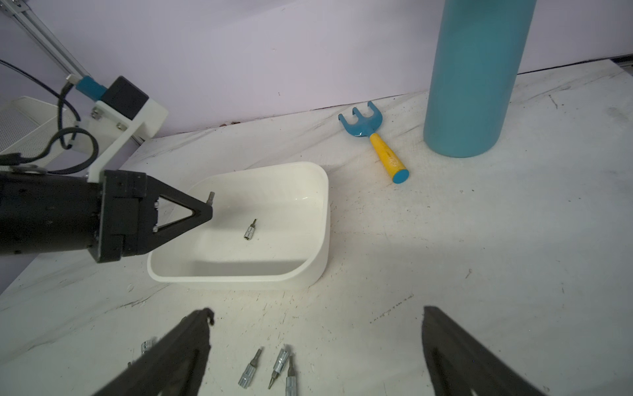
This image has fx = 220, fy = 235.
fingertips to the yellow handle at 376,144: 31.9 cm
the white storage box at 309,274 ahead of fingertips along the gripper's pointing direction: 11.4 cm
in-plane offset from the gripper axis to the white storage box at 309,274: 0.5 cm to the left, then 9.1 cm down
